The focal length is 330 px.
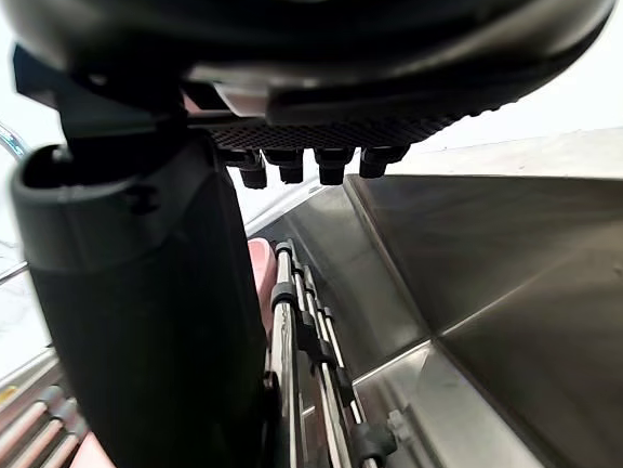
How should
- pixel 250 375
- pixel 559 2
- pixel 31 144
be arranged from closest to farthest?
pixel 559 2
pixel 250 375
pixel 31 144

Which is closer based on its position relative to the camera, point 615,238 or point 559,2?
point 559,2

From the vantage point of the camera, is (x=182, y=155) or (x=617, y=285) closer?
(x=182, y=155)

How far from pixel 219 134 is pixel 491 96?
56 millimetres

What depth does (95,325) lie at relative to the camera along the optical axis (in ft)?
0.16

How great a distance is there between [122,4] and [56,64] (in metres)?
0.01

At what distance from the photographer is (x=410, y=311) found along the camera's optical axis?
428 mm

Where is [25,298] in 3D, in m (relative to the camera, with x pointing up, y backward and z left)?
(-0.093, -0.469, 0.415)

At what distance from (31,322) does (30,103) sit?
1.008ft

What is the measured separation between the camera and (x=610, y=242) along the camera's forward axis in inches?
6.63

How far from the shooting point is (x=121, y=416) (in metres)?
0.05

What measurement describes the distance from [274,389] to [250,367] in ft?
0.04

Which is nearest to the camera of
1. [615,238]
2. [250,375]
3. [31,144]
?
[250,375]

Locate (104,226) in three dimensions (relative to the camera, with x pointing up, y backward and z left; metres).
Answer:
(0.001, -0.045, 0.028)

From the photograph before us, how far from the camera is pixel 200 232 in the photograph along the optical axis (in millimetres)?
53

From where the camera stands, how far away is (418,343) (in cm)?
42.3

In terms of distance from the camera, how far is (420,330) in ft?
1.47

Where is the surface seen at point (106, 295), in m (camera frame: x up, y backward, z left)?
(-0.009, -0.047, 0.029)

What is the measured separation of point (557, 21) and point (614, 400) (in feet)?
0.80

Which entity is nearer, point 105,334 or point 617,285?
point 105,334

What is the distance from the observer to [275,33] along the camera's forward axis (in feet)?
0.15

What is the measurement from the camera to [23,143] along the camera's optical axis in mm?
423

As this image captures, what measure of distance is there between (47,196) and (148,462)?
0.05 m
